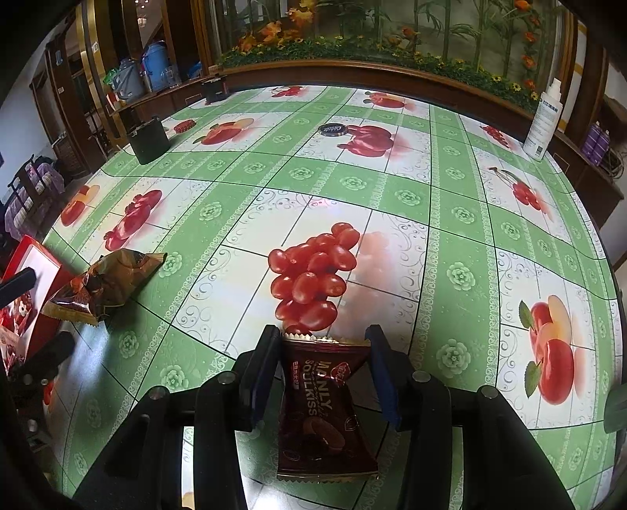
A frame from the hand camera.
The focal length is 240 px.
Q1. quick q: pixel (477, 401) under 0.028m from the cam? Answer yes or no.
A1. no

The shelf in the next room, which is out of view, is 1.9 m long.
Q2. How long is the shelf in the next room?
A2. 1.9 m

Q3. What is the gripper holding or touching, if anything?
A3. It has a dark brown-red snack packet between its fingers.

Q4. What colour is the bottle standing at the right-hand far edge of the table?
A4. The bottle is white.

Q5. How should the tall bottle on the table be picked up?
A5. Grip it around the body and keep it upright.

